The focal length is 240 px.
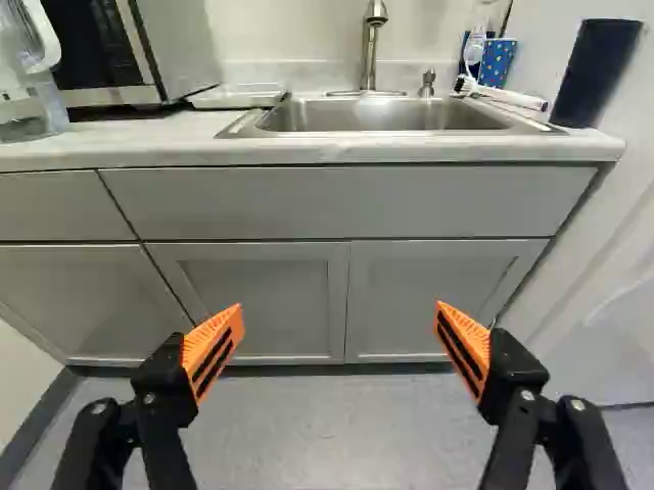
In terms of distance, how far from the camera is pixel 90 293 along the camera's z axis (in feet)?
2.022

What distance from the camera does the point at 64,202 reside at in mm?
454

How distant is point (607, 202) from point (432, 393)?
0.762 meters

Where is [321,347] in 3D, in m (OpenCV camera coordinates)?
(-0.051, 0.312, 0.820)

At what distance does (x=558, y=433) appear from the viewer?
0.102 meters

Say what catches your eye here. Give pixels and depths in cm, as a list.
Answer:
- tall dark tumbler [598, 71]: 39.9 cm
- blue dotted cup [497, 63]: 68.3 cm
- sink [377, 117]: 78.7 cm
- smooth pale worktop [132, 143]: 40.9 cm

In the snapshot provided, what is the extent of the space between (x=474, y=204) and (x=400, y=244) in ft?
0.534

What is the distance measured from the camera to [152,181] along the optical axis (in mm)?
431

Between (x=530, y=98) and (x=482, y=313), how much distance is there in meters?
0.578

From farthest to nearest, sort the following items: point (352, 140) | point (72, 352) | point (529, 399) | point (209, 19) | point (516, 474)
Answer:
1. point (72, 352)
2. point (209, 19)
3. point (352, 140)
4. point (529, 399)
5. point (516, 474)

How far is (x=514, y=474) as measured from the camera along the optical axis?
78 millimetres

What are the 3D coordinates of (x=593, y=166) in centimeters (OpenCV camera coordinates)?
(46.5, -15.9, 43.1)

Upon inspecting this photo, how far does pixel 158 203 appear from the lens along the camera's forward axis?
0.460 m

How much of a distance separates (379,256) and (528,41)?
71.0cm

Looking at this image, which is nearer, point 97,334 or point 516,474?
point 516,474

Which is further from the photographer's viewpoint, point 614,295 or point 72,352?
point 72,352

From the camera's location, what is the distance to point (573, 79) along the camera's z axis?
426mm

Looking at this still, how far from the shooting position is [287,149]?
15.94 inches
